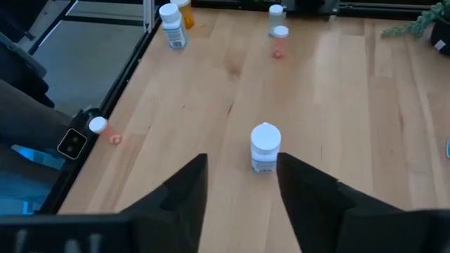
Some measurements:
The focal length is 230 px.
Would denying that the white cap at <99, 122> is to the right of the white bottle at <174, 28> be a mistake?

No

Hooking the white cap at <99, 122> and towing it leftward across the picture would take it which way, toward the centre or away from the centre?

Away from the centre

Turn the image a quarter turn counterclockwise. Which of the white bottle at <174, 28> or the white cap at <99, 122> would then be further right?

The white cap

